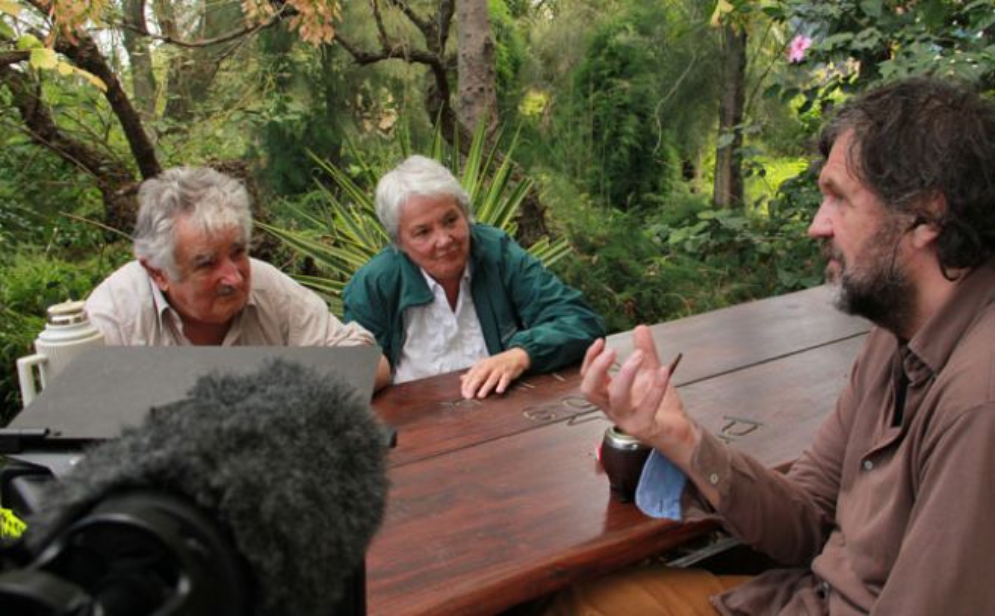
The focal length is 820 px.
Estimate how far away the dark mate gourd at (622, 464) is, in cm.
158.7
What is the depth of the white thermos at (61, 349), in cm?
153.4
